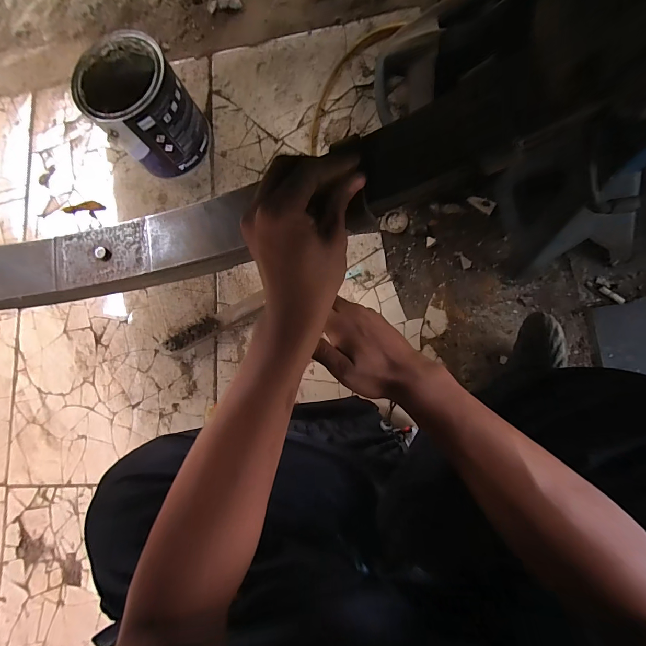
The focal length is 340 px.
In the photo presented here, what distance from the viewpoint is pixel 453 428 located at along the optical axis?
308 millimetres

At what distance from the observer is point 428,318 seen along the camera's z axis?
21.75 inches

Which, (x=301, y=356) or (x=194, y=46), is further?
(x=194, y=46)

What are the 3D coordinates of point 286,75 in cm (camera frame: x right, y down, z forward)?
(-6.5, -44.3, 61.0)

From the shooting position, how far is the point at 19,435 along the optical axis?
59.5 cm

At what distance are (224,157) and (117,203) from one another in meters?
0.22

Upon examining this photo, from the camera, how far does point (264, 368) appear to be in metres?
0.26

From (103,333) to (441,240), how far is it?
609 mm

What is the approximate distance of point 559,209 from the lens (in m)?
0.45

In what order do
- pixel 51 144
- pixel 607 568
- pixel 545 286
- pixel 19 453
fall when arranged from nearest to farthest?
1. pixel 607 568
2. pixel 545 286
3. pixel 19 453
4. pixel 51 144

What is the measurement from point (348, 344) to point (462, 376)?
280 millimetres

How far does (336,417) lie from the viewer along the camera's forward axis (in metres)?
0.46

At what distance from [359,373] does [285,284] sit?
0.411 feet

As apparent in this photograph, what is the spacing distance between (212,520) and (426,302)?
1.424ft

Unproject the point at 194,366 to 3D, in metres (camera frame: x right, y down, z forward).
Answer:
(-0.219, 0.074, 0.583)

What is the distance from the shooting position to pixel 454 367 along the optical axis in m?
0.53

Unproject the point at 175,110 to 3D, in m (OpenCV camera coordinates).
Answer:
(-0.223, -0.321, 0.517)

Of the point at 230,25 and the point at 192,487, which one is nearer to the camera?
the point at 192,487

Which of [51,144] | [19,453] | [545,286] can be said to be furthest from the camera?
[51,144]

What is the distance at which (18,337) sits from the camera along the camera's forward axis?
0.62m

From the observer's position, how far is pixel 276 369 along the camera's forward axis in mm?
264

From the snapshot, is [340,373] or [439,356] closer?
[340,373]

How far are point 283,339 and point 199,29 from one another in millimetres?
712
